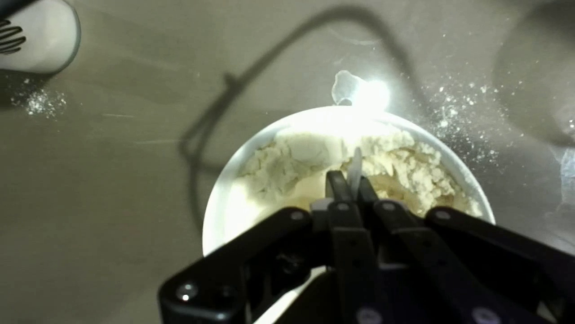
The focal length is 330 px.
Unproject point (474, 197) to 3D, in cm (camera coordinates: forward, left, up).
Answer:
(17.0, -9.5, -1.8)

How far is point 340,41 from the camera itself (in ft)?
0.785

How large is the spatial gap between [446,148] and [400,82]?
8.2cm

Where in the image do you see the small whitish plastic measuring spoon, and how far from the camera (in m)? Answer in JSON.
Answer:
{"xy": [355, 169], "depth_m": 0.164}

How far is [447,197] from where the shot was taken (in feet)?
0.582

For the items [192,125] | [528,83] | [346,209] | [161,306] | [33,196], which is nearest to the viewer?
[161,306]

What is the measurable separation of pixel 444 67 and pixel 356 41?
0.064 metres

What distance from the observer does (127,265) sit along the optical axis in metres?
0.292

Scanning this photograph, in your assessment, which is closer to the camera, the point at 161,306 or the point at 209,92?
the point at 161,306

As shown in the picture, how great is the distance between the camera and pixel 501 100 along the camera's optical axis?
22.3cm

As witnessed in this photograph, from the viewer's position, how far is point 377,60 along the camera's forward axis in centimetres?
23.6

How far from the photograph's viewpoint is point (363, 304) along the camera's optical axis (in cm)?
7.1

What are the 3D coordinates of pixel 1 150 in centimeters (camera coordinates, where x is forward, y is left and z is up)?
(30.4, 26.5, 1.2)

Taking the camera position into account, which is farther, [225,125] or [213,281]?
[225,125]

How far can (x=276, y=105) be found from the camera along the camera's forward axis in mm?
252

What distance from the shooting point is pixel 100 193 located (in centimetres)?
28.9

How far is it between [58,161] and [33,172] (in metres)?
0.029

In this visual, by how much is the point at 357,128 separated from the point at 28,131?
0.970 feet
